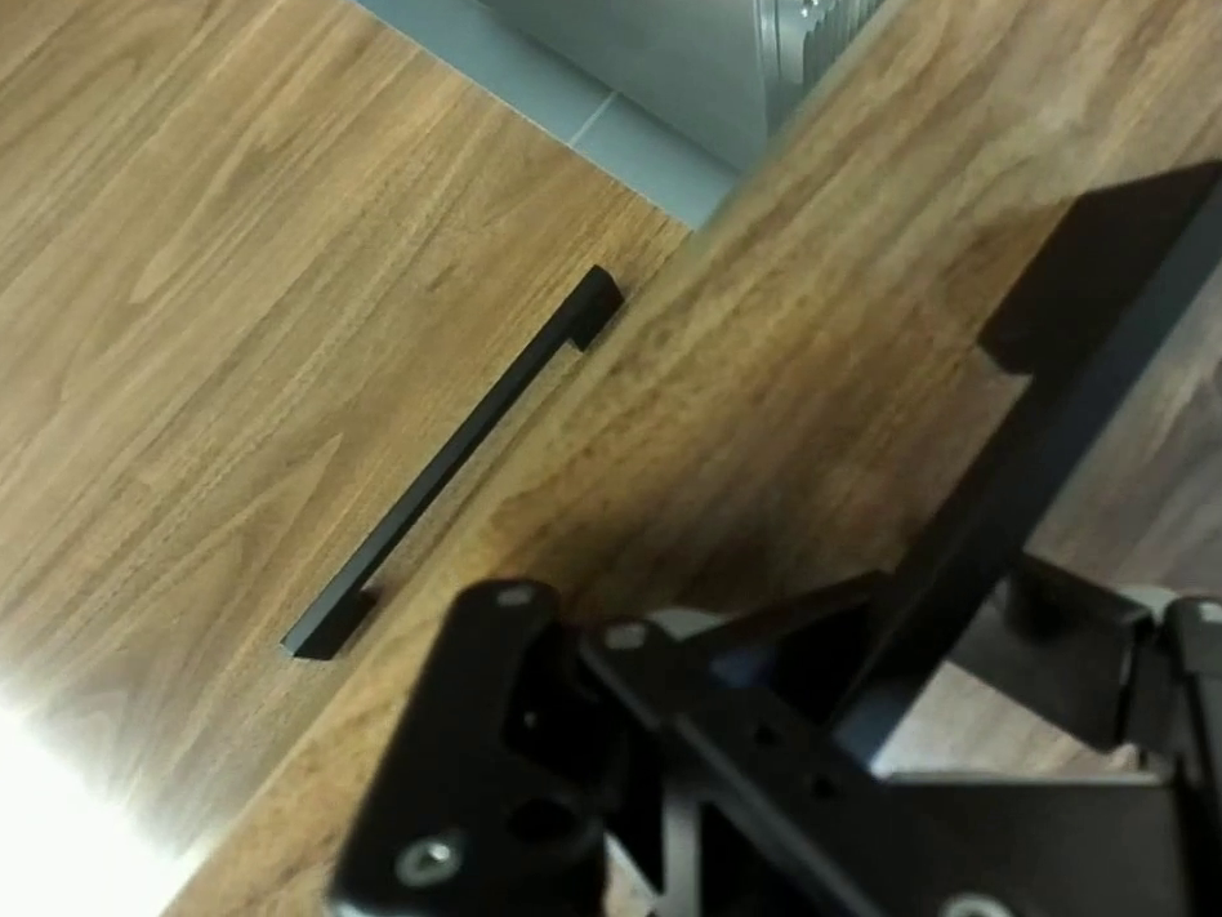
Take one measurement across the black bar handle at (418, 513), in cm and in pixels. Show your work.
True span ~ 21.5 cm
Edge pixels: (299, 657), (614, 280)
Span in the image = sqrt((614 - 299)**2 + (657 - 280)**2) = 491 px
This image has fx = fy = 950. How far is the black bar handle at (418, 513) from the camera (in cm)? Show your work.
Distance from the camera = focal length * true span / span in the image = 950 * 21.5 / 491 = 41.6 cm
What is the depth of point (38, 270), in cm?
49.0
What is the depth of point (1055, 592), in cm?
12.8
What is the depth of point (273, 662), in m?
0.430
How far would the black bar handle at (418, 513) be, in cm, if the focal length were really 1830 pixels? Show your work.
Distance from the camera = focal length * true span / span in the image = 1830 * 21.5 / 491 = 80.1 cm
